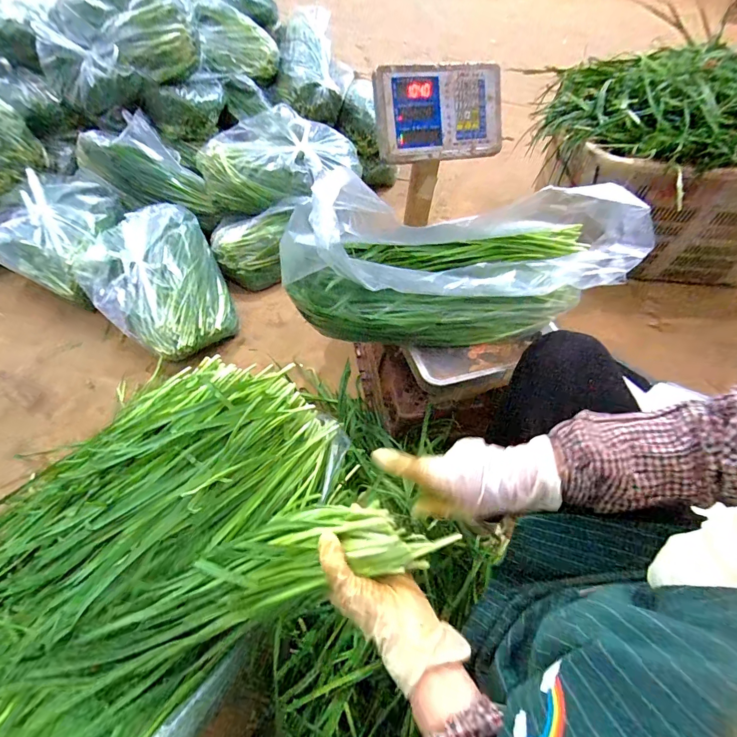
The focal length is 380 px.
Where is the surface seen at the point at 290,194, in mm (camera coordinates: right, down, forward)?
(-234, -519, 1141)

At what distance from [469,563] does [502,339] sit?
1.306 feet

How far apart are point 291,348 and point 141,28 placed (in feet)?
3.07

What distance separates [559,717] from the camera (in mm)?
219

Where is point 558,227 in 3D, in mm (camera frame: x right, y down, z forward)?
(338, -250, 678)

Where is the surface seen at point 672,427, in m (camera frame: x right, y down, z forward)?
(0.275, 0.053, 0.346)

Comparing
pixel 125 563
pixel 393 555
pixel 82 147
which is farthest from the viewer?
pixel 82 147

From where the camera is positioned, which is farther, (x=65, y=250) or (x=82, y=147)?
(x=82, y=147)

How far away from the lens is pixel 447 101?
0.72 m

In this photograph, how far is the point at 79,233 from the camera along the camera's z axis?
39.44 inches

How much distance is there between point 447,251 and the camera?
68.5cm

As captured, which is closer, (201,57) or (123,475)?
(123,475)

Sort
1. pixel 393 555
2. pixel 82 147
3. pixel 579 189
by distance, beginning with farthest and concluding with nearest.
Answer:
pixel 82 147 > pixel 579 189 > pixel 393 555

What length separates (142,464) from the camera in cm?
56.5

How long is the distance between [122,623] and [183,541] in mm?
101

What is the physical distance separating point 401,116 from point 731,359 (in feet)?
3.64

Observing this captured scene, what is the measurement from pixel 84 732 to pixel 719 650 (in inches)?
22.43

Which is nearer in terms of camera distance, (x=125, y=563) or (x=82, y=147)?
(x=125, y=563)

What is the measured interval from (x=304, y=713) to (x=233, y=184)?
120.1cm

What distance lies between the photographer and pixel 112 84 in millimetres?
1039

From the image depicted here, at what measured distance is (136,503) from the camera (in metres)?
0.53

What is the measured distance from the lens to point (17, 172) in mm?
1107

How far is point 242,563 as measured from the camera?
0.40m
